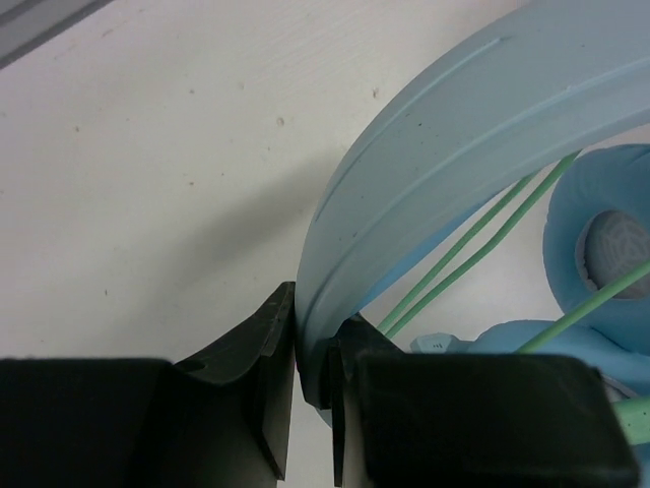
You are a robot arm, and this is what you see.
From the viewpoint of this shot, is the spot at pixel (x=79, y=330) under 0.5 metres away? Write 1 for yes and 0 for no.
1
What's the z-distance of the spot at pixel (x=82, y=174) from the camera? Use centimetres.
34.7
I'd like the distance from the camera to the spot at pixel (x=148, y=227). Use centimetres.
35.6
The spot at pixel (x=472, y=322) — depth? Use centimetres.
38.4
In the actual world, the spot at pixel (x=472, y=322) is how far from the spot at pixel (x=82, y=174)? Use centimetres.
38.7
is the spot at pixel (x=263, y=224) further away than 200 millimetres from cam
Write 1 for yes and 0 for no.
1
